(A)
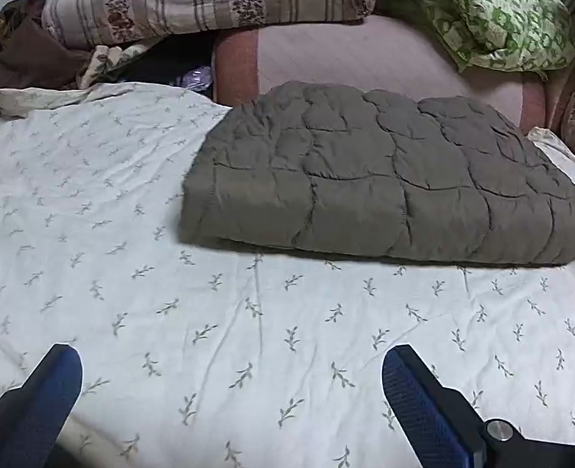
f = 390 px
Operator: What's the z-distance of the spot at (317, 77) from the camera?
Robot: approx. 76.3 centimeters
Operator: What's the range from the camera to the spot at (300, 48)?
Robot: approx. 74.9 centimeters
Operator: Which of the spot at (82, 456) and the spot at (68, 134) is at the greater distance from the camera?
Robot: the spot at (68, 134)
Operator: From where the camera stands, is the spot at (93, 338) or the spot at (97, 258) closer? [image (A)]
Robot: the spot at (93, 338)
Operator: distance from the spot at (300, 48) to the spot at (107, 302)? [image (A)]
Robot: approx. 65.1 centimeters
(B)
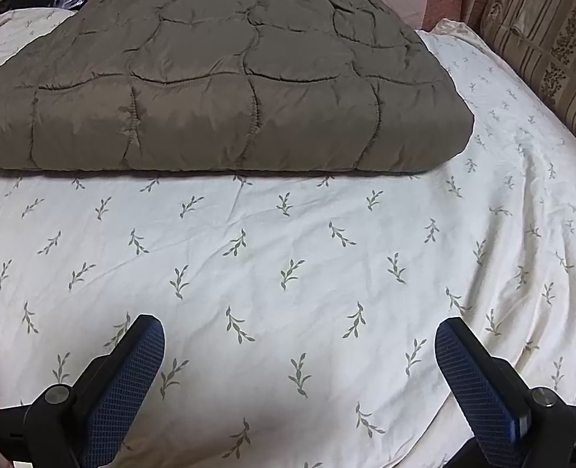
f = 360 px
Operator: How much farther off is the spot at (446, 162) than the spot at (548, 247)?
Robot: approx. 6.0 centimeters
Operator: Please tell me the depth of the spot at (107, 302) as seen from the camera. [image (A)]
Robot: approx. 33.1 centimeters
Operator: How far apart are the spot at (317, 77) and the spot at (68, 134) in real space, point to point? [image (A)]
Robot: approx. 51.7 centimeters
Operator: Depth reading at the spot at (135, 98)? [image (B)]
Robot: approx. 25.6 centimeters
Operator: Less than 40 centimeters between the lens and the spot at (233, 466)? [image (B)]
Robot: yes
